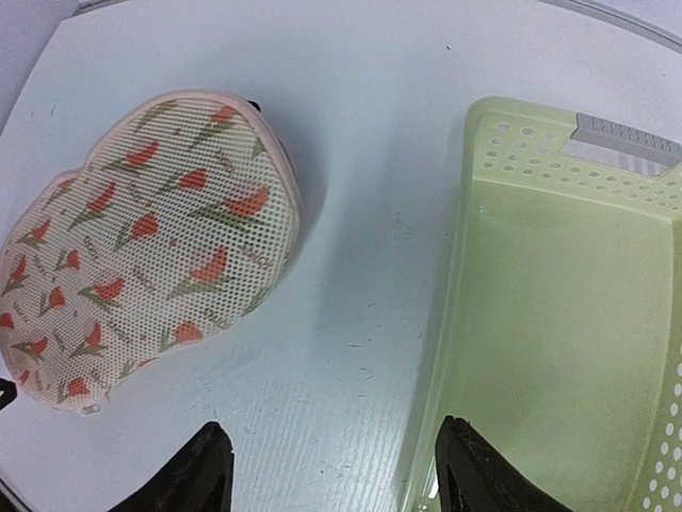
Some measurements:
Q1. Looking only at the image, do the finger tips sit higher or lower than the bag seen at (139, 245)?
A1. lower

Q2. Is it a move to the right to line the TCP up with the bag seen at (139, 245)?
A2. no

